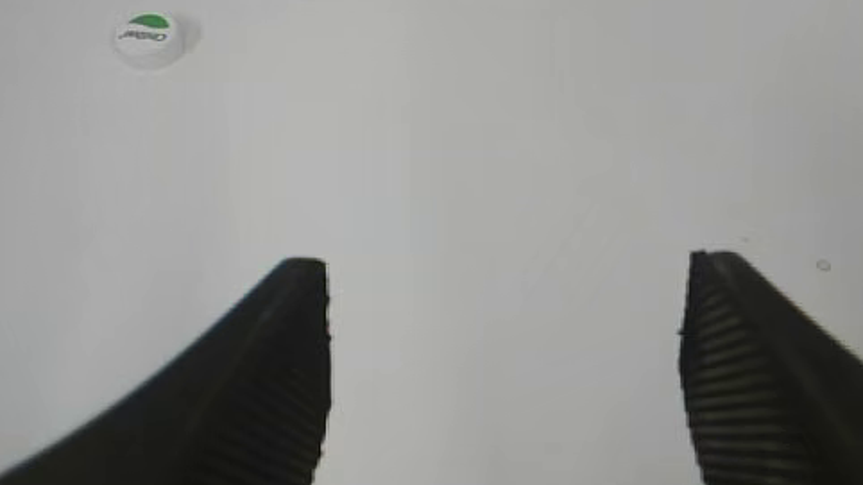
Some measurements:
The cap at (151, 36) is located 39.4 cm from the end effector's fingertips.
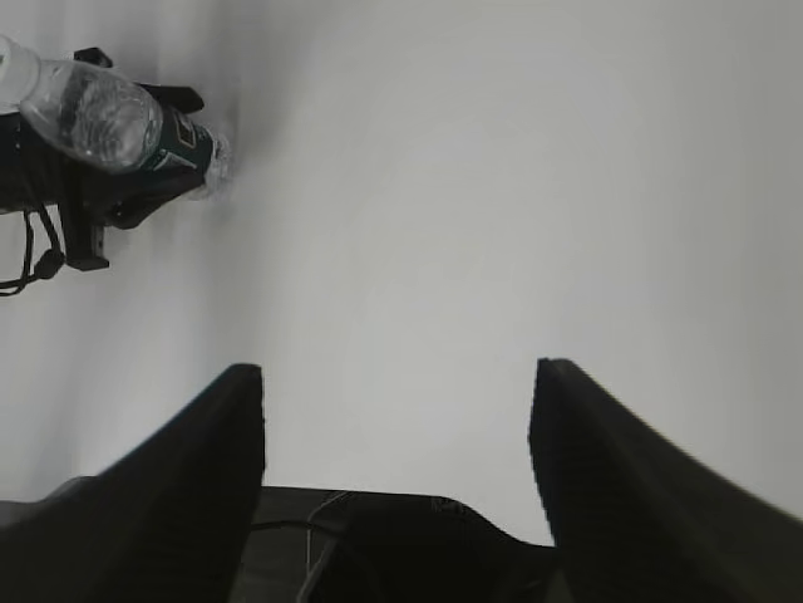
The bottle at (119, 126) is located 31.4 cm from the end effector's fingertips.
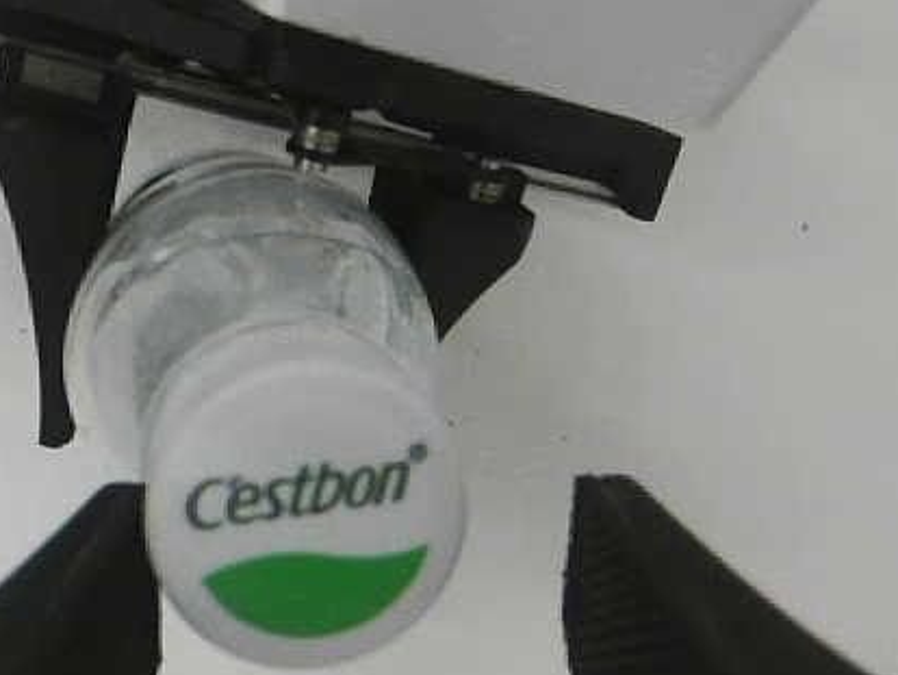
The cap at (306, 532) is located 2.4 cm from the end effector's fingertips.
